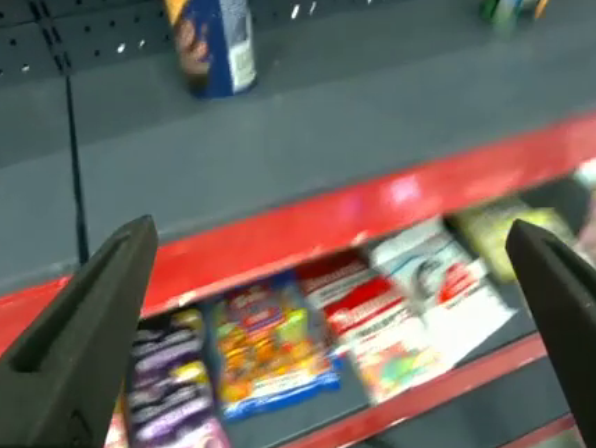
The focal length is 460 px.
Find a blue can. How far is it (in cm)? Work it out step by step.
Position in the image: (210, 18)
Edge pixels: (176, 48), (251, 41)
Size in pixels = √((251 − 176)² + (48 − 41)²) = 75 px
Real size ≈ 6.1 cm
Depth = focal length × real size ÷ size in pixels = 460 × 6.1 ÷ 75 = 37.4 cm
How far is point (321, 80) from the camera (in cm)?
40.8
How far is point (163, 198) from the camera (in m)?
0.305
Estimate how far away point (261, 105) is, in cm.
38.6
